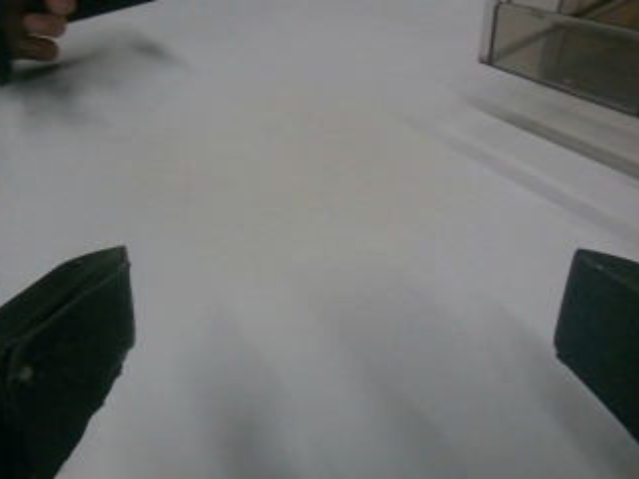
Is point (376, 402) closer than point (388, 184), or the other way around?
point (376, 402)

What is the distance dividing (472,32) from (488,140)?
0.497 ft

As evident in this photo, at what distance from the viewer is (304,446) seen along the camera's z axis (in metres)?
0.128

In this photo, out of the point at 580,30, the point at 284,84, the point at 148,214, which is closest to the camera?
the point at 580,30

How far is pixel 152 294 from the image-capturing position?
0.176 meters

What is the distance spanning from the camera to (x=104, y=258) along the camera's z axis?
74mm

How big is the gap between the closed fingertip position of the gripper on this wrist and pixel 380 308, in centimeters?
5.5

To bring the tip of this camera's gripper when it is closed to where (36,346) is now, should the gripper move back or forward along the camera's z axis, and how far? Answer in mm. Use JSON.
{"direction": "back", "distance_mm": 59}

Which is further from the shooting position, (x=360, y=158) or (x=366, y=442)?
(x=360, y=158)

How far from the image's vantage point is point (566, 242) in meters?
0.176

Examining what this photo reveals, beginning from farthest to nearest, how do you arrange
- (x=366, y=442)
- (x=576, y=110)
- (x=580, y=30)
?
(x=576, y=110)
(x=580, y=30)
(x=366, y=442)

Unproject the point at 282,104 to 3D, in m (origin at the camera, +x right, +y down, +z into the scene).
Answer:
(-0.024, -0.088, 0.283)

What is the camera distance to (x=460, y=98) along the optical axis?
26.6 cm

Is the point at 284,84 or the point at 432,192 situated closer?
the point at 432,192

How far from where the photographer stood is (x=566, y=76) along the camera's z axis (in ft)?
0.626

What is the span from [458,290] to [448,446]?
0.058 metres

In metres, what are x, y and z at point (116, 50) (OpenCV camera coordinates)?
(-0.188, -0.175, 0.392)

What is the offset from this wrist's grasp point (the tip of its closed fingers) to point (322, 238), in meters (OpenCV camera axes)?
(-0.002, -0.009, 0.077)

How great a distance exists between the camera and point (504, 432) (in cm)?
12.7

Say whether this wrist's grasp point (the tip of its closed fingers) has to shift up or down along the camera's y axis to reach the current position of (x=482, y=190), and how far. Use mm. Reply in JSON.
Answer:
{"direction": "up", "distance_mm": 31}

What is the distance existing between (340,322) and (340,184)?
0.267ft

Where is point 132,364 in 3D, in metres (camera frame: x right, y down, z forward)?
(-0.068, 0.045, 0.153)

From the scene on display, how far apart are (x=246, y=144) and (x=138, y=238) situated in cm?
8.6

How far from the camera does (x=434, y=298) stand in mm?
162

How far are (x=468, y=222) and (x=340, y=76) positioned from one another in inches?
6.45

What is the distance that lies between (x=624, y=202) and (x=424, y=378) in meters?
0.123

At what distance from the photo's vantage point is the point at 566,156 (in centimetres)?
21.6
